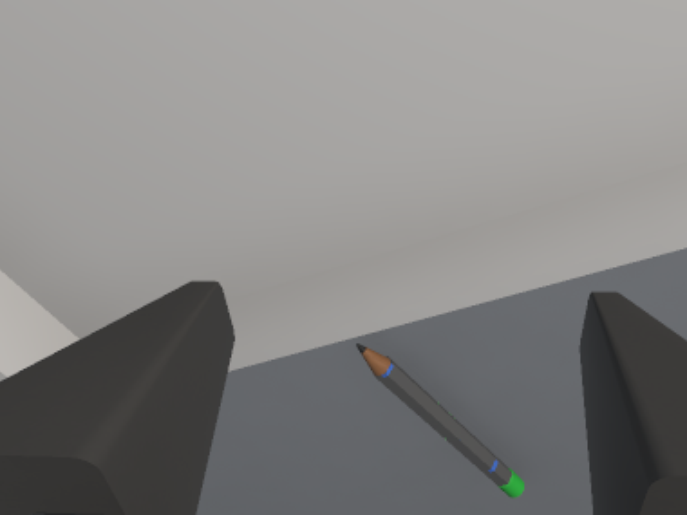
<question>If the hand keeps moving straight where it points, how far until the fingertips are level with the pencil located at 442,421 in mm?</question>
<answer>80 mm ahead.</answer>
<question>how much do we shift the wrist sideways to center the fingers on the tray located at 398,78
Use mm.</question>
<answer>Estimate: 8 mm left.</answer>
<question>How far must I push the gripper forward so the fingertips line up with the tray located at 398,78 in mm?</question>
<answer>I'd say 85 mm.</answer>
<question>Could you work out how far sideways the hand has to go to line up with the pencil located at 442,421 in mm?</question>
<answer>It comes to 3 mm right.</answer>
<question>Distance from the end of the fingers to the surface at 440,383, please. Use mm.</question>
<answer>Approximately 169 mm.</answer>
